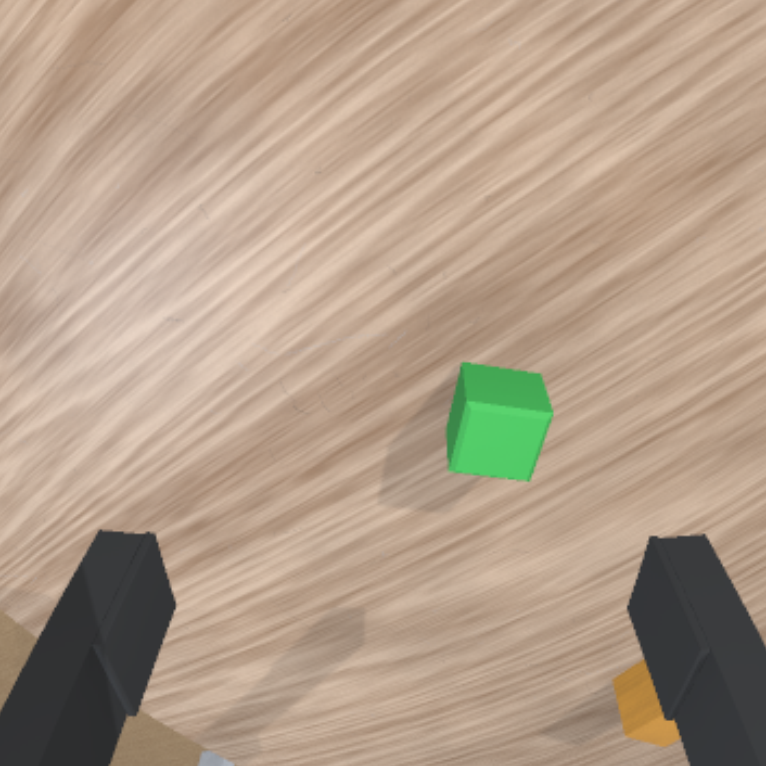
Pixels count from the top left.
Prompt: How far ahead of the fingertips is the cube at (498, 422), measured along the gripper's pointing direction?
Response: 2.1 inches.

Prompt: is it lined up with the cube at (498, 422) within 0.4 inches or not
Response: No.

Prompt: How much does the wrist need to advance for the fingertips to be even with the spot at (573, 534)?
Response: 3.1 inches.

Prompt: Within 2 inches, is the end effector aimed at the spot at (573, 534)?
Response: No.

